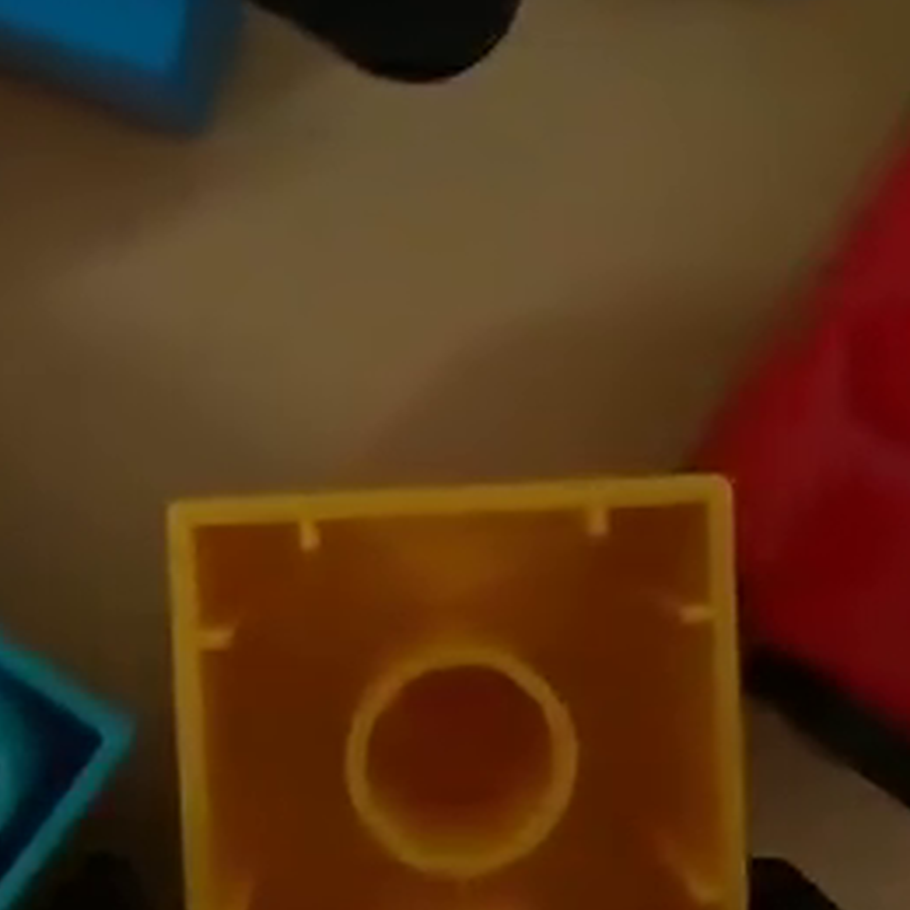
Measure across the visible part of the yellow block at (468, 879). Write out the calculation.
Actual size ≈ 3.2 cm
Endpoints: (184, 891), (747, 869)
Size in the image = √((747 − 184)² + (891 − 869)²) = 563 px
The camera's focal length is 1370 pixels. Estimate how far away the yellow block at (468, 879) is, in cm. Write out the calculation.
Depth = focal length × actual size ÷ size in the image = 1370 × 3.2 ÷ 563 = 7.8 cm
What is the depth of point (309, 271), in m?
0.101
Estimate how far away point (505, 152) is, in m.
0.102
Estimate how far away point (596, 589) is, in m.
0.083
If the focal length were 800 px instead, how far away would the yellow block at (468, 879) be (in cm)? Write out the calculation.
Depth = focal length × actual size ÷ size in the image = 800 × 3.2 ÷ 563 = 4.5 cm
